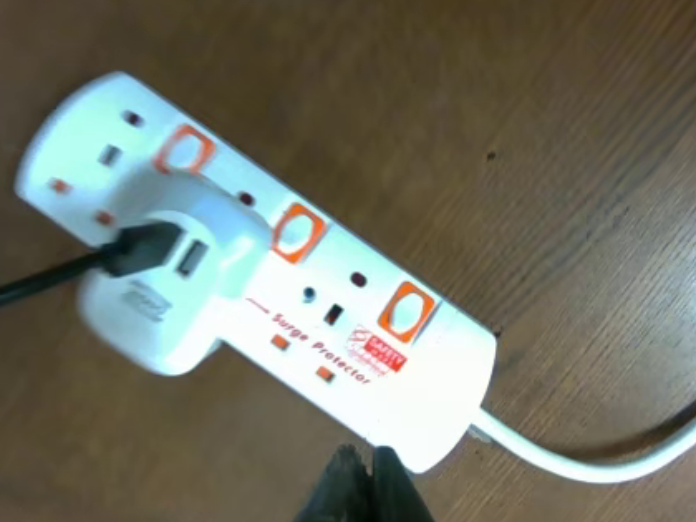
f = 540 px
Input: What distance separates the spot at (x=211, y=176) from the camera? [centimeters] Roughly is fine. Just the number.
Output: 22
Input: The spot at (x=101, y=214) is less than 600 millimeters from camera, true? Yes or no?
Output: Yes
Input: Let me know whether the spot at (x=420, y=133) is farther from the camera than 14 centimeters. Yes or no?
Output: Yes
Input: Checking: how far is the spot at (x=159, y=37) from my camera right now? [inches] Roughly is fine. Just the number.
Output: 10
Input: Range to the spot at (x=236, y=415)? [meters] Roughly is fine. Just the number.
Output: 0.26
